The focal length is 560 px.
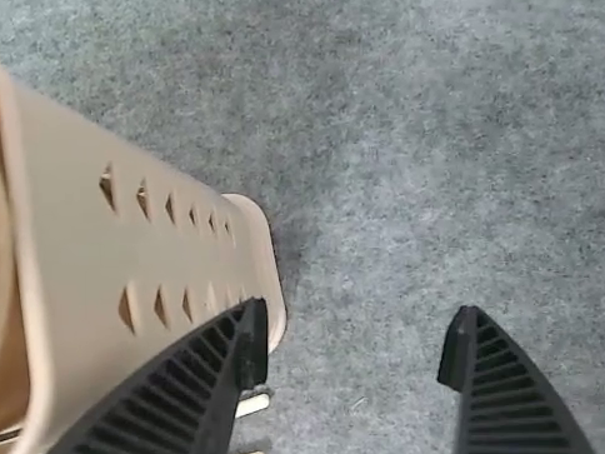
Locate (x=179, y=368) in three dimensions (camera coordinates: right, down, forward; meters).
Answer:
(-0.023, 0.026, 0.104)

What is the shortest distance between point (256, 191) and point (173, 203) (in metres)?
0.09

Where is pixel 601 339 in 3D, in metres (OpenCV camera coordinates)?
(0.113, 0.043, 0.213)

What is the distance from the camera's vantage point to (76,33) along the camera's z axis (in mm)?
280

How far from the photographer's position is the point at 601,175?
0.22m

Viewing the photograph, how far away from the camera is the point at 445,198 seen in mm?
231

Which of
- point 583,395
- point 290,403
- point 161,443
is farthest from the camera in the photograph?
point 290,403

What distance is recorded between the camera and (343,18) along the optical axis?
0.821ft

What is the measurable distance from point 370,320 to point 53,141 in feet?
0.52

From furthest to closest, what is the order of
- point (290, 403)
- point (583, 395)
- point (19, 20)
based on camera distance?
point (19, 20) → point (290, 403) → point (583, 395)

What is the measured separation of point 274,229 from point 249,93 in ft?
0.21

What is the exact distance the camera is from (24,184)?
92mm

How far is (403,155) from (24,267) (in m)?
0.17

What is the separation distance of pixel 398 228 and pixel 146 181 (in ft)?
0.40

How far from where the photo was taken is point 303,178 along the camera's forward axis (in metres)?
0.25

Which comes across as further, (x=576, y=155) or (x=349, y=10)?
(x=349, y=10)

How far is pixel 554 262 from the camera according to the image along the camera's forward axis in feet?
0.72

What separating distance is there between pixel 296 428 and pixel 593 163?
0.524 ft

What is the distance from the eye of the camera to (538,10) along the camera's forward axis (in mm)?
231

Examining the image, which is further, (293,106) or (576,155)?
(293,106)

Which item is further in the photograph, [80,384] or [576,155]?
[576,155]

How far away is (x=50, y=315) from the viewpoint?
0.09 metres

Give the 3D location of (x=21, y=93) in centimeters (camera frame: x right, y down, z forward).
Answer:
(-4.8, -2.3, 9.7)
